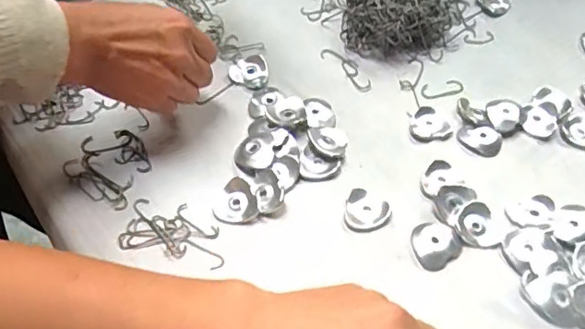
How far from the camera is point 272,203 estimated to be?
1.396 feet

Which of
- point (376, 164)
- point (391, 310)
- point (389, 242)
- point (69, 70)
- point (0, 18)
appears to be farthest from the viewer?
point (376, 164)

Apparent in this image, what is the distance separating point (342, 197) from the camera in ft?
1.425

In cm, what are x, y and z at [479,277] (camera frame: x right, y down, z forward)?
(13.3, 8.1, 40.0)

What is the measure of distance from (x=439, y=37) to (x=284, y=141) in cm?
20.2

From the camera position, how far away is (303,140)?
0.466 m

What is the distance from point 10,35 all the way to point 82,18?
0.062 meters

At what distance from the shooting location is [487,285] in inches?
15.61

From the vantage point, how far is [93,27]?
0.385 meters

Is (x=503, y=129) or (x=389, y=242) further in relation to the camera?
(x=503, y=129)

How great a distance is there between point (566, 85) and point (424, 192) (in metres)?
0.202

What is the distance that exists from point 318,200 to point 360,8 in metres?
0.209

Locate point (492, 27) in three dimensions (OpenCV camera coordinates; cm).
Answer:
(20.4, -14.0, 57.4)

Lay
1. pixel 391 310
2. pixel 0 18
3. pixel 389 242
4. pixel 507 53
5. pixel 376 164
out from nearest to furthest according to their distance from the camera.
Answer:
1. pixel 391 310
2. pixel 0 18
3. pixel 389 242
4. pixel 376 164
5. pixel 507 53

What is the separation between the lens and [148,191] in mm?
440

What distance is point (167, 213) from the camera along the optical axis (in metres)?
0.426

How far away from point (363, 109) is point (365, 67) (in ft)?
0.173

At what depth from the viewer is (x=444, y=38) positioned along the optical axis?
551 millimetres

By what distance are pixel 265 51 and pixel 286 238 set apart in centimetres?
20.4

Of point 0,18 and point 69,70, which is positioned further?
point 69,70

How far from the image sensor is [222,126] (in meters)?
0.482

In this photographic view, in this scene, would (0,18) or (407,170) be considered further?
(407,170)

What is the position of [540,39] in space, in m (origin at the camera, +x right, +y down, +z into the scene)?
(0.249, -0.126, 0.564)
